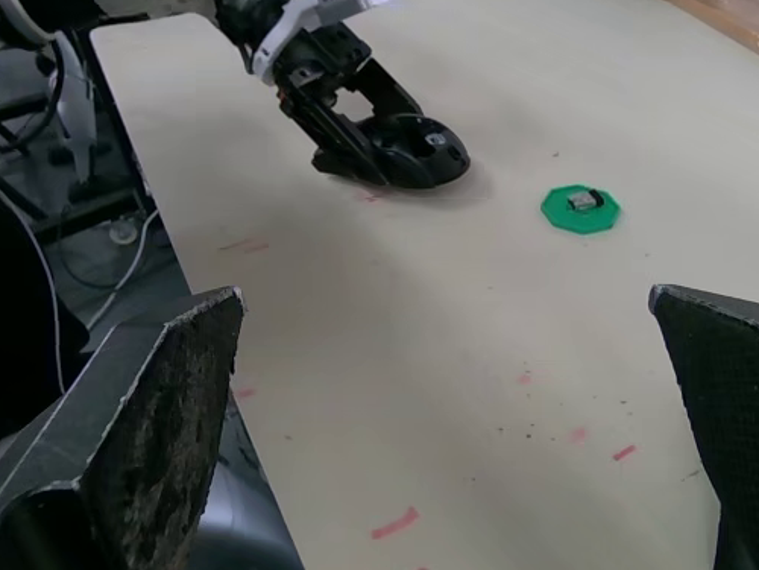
Before I do anything, I need to know how wide the green disc is. 4.5 centimeters
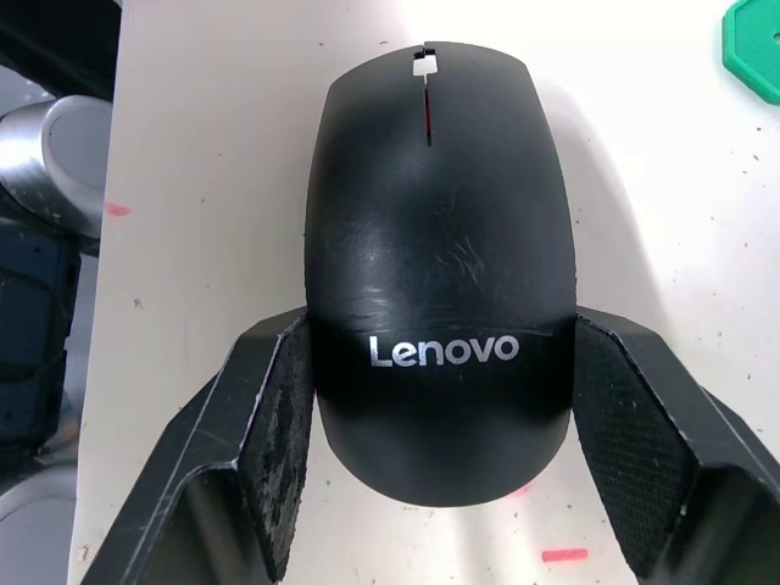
Before I do anything, I need to know how wide the glossy black mouse cover is. 5.3 centimeters
